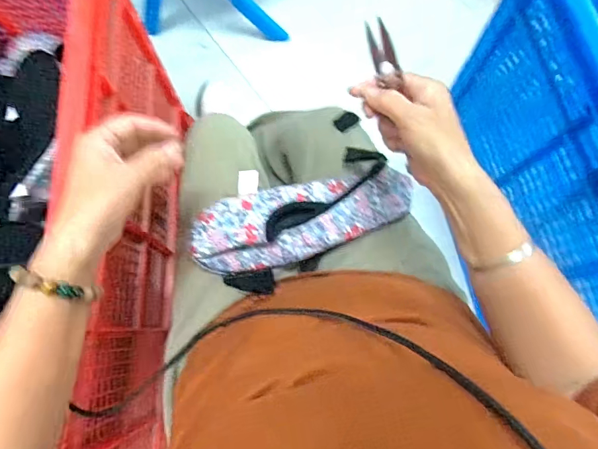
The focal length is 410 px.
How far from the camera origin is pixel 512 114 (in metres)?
0.653

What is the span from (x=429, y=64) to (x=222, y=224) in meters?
1.266

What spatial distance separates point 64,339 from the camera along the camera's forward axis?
0.969 ft

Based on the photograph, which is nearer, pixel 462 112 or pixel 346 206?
pixel 346 206

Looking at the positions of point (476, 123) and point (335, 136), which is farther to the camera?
point (476, 123)

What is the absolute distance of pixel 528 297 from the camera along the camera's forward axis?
338mm

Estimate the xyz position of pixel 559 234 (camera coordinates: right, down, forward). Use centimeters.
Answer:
(38.4, 1.5, 59.8)

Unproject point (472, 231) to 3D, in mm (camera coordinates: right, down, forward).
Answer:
(148, 6, 347)

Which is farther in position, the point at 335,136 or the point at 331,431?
the point at 335,136

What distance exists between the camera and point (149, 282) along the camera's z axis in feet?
2.080

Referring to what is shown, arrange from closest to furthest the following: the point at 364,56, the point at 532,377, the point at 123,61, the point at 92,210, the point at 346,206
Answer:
1. the point at 92,210
2. the point at 532,377
3. the point at 346,206
4. the point at 123,61
5. the point at 364,56

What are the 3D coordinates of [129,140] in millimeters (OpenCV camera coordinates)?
(-140, -69, 335)

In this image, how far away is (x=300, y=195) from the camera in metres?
0.479

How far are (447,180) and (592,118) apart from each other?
11.64 inches

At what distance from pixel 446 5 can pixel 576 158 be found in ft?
3.229

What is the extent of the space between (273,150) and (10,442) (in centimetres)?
49.7

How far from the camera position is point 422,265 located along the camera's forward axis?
53.7cm

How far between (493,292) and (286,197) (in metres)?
0.236

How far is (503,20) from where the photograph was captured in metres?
0.625

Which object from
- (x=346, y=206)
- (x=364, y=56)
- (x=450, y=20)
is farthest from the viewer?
(x=364, y=56)

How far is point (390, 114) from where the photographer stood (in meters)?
0.348

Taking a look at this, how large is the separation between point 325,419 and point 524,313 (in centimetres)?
20.7

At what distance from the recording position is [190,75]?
1026 millimetres
